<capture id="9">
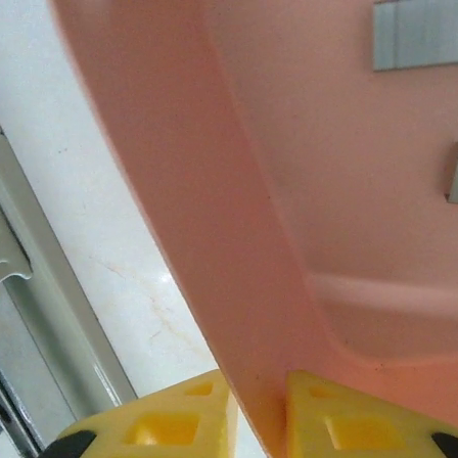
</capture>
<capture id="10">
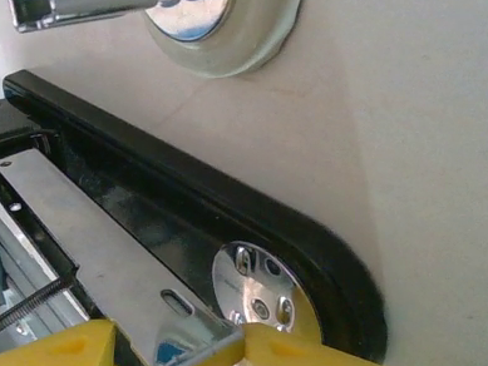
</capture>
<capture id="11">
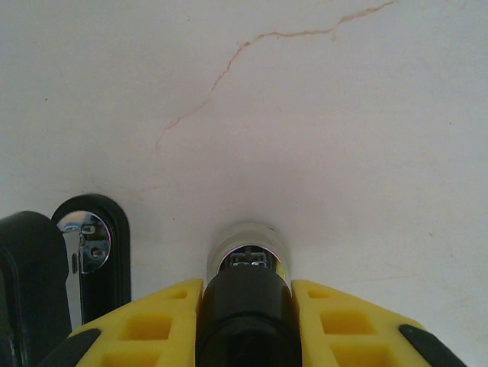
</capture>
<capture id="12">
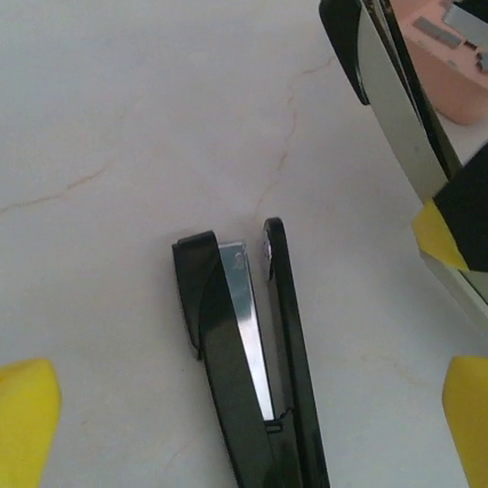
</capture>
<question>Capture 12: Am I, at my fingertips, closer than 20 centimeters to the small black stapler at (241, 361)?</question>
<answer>yes</answer>
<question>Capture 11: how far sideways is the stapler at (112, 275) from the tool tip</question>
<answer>Looks like 6.1 centimeters left.</answer>
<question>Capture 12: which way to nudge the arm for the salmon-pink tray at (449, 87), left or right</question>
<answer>Right, I think.</answer>
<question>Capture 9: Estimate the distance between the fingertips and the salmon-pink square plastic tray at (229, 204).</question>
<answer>It's 4.4 centimeters.</answer>
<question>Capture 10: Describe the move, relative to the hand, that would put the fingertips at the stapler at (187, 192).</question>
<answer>You'd move 0.2 centimeters right, 2.3 centimeters up and 1.8 centimeters forward.</answer>
